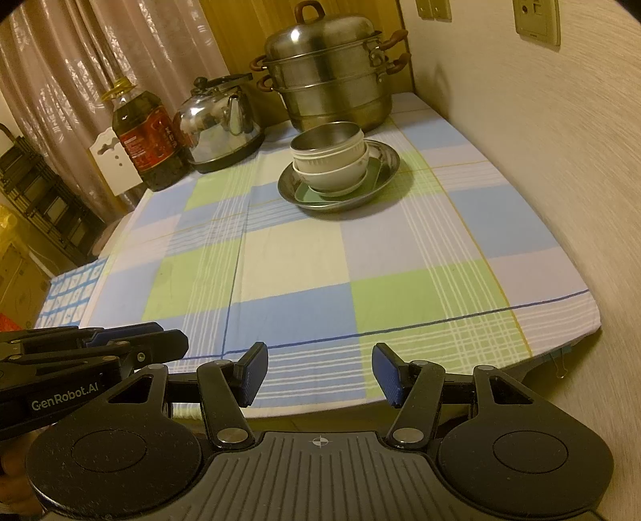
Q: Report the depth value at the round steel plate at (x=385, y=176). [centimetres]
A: The distance between the lens and the round steel plate at (x=385, y=176) is 45.7 cm.
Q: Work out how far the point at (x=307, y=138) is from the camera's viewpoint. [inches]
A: The point at (x=307, y=138) sits 18.2 in from the camera.
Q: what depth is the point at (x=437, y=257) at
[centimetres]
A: The estimated depth of the point at (x=437, y=257) from the camera is 35.6 cm.
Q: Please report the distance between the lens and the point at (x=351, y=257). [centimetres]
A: Measured from the camera, the point at (x=351, y=257) is 39.6 cm away.
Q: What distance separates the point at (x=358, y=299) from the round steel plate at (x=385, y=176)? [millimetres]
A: Measured in 3D, the distance from the point at (x=358, y=299) to the round steel plate at (x=385, y=176) is 224 mm.
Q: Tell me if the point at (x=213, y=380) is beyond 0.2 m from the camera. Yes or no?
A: No.
